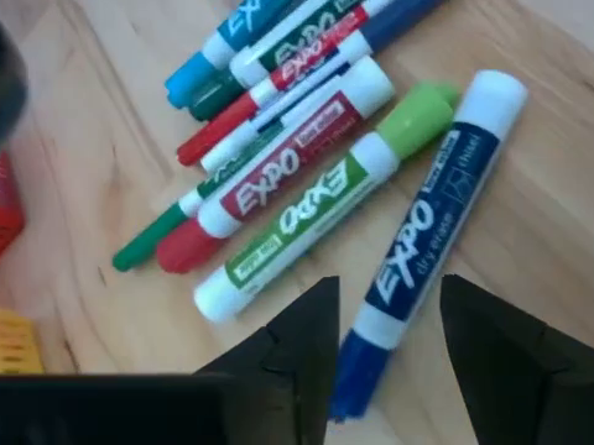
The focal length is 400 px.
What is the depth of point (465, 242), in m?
0.134
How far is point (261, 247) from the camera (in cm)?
14.7
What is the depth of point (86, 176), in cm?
22.9
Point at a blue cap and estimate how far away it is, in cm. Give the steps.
Position in the image: (364, 368)
Opposite edges: (335, 421), (369, 343)
Apparent span = sqrt((369 - 335)**2 + (421 - 343)**2) = 85 px
Actual span ~ 2.8 cm
Distance from the camera = focal length * actual span / apparent span = 400 * 2.8 / 85 = 13.2 cm
